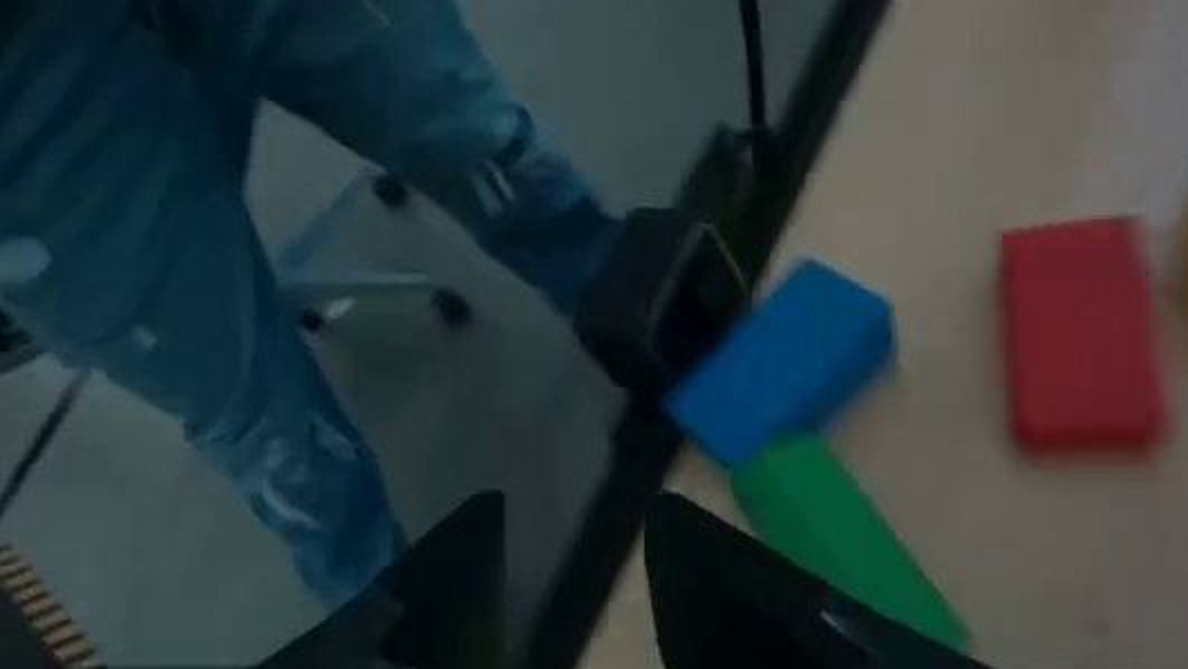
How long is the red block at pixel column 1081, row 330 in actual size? 6.3 centimeters
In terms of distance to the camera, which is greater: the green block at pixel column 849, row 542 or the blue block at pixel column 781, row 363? The blue block
